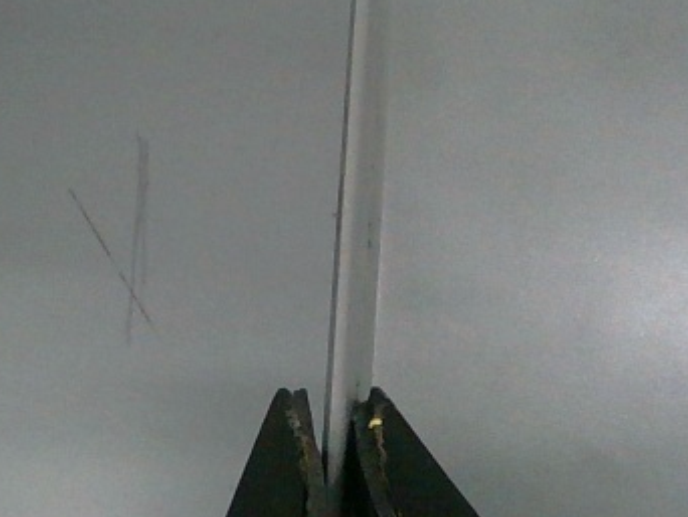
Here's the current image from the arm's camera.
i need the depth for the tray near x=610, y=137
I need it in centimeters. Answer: ~12.4 cm
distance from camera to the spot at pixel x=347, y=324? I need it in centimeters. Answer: ~9.9 cm
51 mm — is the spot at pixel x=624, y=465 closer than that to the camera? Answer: nope
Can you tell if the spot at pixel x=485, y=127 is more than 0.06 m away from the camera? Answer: yep
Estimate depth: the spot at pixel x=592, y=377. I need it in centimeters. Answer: ~11.3 cm
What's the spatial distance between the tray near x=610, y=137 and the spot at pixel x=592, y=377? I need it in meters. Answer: ~0.036 m
